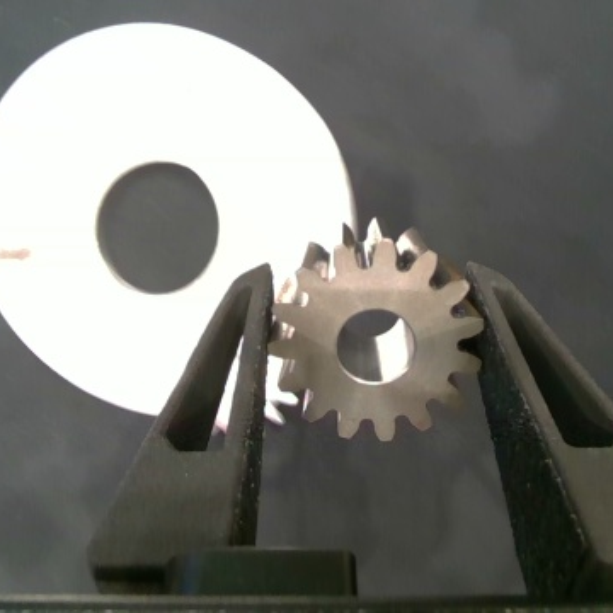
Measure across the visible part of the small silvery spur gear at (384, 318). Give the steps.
True span ≈ 3.7 cm
Edge pixels: (337, 413), (423, 242)
Span in the image = sqrt((423 - 337)^2 + (413 - 242)^2) = 191 px
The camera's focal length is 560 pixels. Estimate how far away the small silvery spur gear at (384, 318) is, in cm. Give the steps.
Depth = focal length * true span / span in the image = 560 * 3.7 / 191 = 10.8 cm
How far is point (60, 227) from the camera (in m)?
0.203
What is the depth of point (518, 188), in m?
0.194
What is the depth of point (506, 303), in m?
0.103
